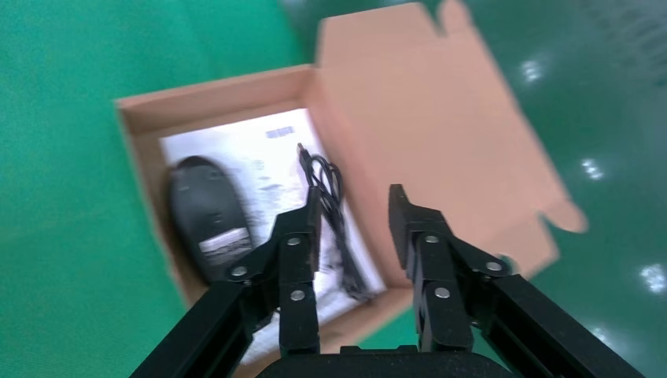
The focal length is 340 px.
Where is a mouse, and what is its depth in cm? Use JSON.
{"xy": [208, 216], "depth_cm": 28.4}
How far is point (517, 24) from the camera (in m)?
0.593
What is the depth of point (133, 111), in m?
0.267
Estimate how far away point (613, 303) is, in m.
0.461
